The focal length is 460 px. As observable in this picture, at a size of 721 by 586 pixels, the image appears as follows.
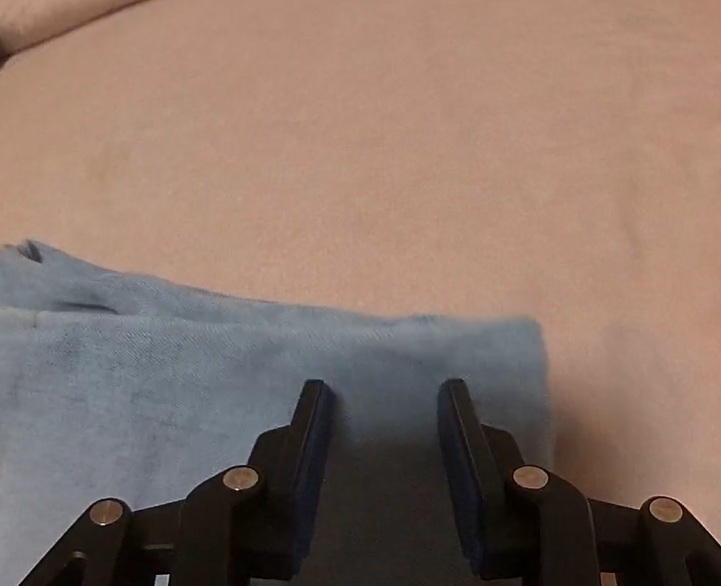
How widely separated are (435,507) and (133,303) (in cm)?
13.1

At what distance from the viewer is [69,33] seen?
371 mm

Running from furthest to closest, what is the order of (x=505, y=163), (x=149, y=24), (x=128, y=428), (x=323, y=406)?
(x=149, y=24) > (x=505, y=163) > (x=128, y=428) > (x=323, y=406)

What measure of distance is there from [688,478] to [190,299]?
7.13 inches

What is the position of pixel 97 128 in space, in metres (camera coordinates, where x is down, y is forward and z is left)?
(-0.104, 0.247, 0.171)

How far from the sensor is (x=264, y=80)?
23.6cm

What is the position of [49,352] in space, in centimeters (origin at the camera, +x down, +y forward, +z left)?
(2.5, 15.2, 12.5)

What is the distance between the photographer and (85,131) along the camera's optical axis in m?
0.249

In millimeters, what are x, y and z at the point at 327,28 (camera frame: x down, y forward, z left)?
(-168, 258, 23)

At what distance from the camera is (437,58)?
22.4 centimetres

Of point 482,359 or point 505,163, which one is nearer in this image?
point 482,359

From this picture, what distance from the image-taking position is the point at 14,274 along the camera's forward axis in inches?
6.97

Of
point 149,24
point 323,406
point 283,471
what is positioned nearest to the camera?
point 283,471

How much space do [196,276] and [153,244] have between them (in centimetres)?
3.2

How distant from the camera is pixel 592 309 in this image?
0.141 m

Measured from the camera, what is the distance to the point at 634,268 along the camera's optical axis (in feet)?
0.475

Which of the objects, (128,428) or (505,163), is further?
(505,163)

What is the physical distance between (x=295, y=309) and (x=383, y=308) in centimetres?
3.0

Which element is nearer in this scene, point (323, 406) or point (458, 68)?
point (323, 406)

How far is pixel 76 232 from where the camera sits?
0.657 feet

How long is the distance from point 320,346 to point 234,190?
90mm

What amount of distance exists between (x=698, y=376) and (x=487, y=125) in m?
0.137

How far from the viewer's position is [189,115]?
0.231 metres
